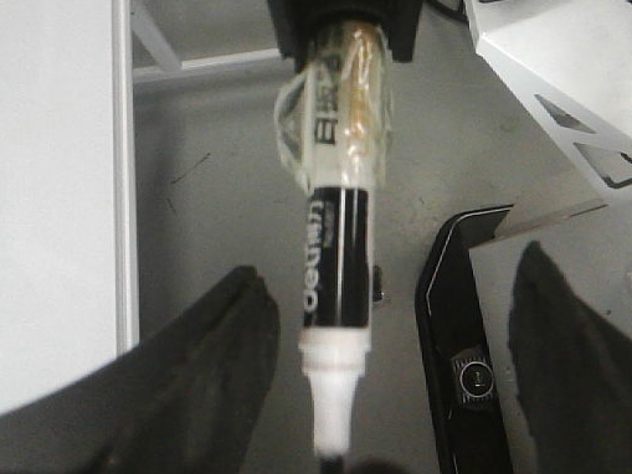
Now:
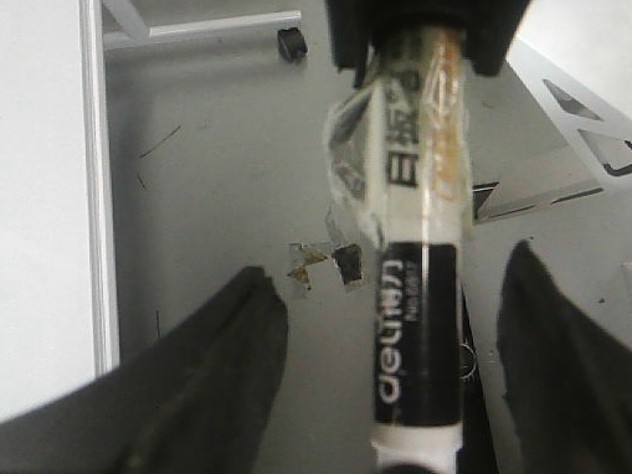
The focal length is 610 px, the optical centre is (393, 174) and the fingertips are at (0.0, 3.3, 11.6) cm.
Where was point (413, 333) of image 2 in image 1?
[330, 259]
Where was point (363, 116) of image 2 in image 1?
[301, 94]
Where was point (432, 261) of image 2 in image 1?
[348, 201]
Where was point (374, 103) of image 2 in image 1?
[307, 82]
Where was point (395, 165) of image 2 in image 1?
[320, 128]
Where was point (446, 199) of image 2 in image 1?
[360, 154]
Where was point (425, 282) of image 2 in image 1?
[342, 218]
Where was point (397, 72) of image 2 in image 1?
[324, 57]
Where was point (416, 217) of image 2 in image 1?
[335, 167]
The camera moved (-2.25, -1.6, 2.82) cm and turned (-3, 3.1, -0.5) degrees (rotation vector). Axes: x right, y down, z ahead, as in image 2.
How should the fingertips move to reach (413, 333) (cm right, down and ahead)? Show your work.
Match in image 1: (330, 259)
Lens distortion: small
With the camera's turn undone = (330, 259) rotated by (3, -3.1, 0.5) degrees = (296, 226)
Disparity in x = 296 - 413 = -117 px
Pixels from centre = 296 - 393 = -97 px
Depth = (focal length · move right - pixels from centre · move ahead) / disparity = (610 · (-2.25) - (-97) · 2.82) / (-117) = (-1372.5 - (-273.54)) / (-117) = -1098.96 / (-117) = 9.4 cm
Right of the camera = (x - centre x) · depth / focal length = (413 - 393) · 9.4 / 610 = 0.3 cm
Down from the camera = (y - centre y) · depth / focal length = (333 - 174) · 9.4 / 610 = 2.5 cm
From the fingertips = (right, down, depth) - fingertips = (0.3, 2.5, 9.4) - (0.0, 3.3, 11.6) = (0.3, -0.8, -2.2) cm
Between the fingers? maybe
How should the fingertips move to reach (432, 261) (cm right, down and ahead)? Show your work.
Match in image 1: (348, 201)
Lens distortion: small
With the camera's turn undone = (348, 201) rotated by (3, -3.1, 0.5) degrees = (315, 169)
Disparity in x = 315 - 432 = -117 px
Pixels from centre = 315 - 393 = -78 px
Depth = (focal length · move right - pixels from centre · move ahead) / disparity = (610 · (-2.25) - (-78) · 2.82) / (-117) = (-1372.5 - (-219.96)) / (-117) = -1152.54 / (-117) = 9.9 cm
Right of the camera = (x - centre x) · depth / focal length = (432 - 393) · 9.9 / 610 = 0.6 cm
Down from the camera = (y - centre y) · depth / focal length = (261 - 174) · 9.9 / 610 = 1.4 cm
From the fingertips = (right, down, depth) - fingertips = (0.6, 1.4, 9.9) - (0.0, 3.3, 11.6) = (0.6, -1.9, -1.7) cm
Between the fingers? no
